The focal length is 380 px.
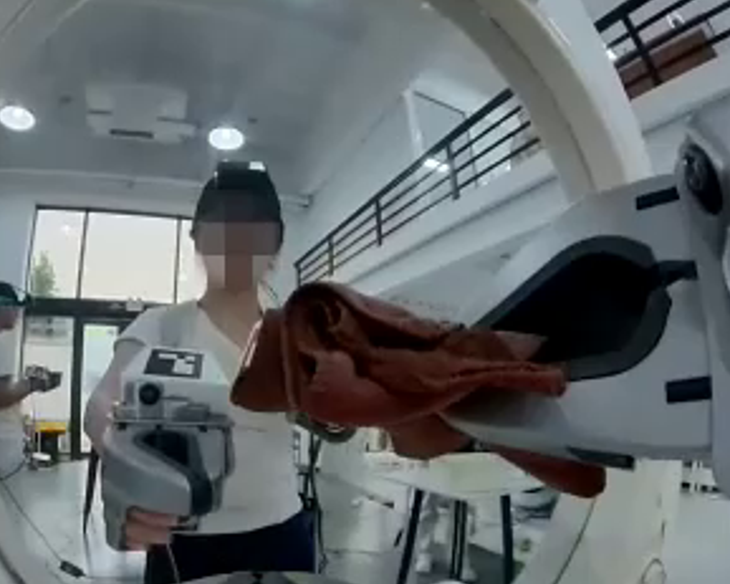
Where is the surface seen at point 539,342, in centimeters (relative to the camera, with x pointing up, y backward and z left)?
(-1.6, -14.0, -6.4)

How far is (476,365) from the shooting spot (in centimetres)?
12.5

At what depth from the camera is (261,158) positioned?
6345 millimetres

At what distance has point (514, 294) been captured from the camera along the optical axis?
0.151m

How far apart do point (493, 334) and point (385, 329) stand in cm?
4.0

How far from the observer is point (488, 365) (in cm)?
12.5

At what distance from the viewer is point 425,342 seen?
0.128 meters

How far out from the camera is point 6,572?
0.242ft

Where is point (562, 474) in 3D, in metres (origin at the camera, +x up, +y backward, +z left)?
(-0.060, -0.126, -0.073)

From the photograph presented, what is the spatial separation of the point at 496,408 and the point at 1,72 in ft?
0.868

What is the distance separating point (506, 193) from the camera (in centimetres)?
313.7

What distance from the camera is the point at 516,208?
123.40 inches

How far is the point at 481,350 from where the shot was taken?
0.435 feet

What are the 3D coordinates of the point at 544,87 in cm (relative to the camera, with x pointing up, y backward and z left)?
(18.9, -35.0, -16.8)
